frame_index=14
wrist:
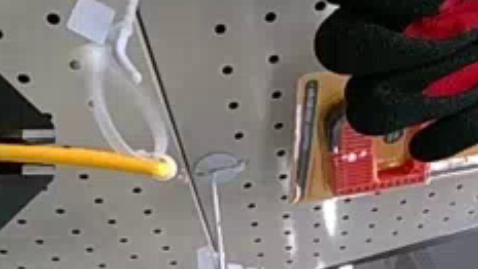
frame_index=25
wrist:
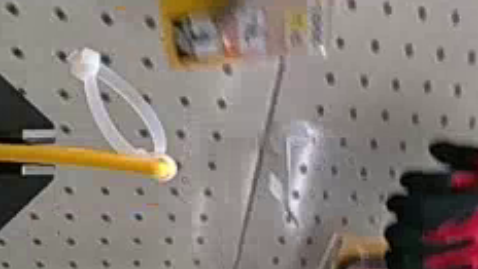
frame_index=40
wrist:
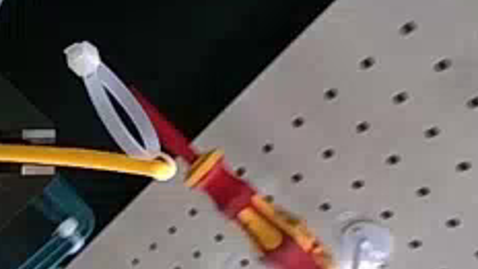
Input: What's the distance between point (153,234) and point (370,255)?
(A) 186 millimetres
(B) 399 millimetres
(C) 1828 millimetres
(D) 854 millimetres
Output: A
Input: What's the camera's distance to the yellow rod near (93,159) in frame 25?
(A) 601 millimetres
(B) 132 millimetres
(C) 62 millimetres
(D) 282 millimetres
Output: B
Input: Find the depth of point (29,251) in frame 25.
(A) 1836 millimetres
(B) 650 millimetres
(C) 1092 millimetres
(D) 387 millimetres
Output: D
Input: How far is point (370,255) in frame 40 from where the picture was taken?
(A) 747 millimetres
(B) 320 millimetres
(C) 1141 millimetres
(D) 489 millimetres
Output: B
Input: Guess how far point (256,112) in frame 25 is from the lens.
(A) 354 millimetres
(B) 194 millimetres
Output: A
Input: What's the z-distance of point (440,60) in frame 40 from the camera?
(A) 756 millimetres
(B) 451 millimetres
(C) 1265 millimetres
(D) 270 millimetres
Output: D
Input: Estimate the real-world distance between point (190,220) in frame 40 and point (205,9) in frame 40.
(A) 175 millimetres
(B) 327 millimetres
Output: A
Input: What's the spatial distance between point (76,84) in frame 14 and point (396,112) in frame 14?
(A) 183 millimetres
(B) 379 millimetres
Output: A
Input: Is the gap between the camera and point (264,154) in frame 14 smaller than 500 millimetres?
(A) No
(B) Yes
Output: B
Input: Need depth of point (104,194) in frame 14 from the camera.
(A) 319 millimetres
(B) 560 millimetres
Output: A
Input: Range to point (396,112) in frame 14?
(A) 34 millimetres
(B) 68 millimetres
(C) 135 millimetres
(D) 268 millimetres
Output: C
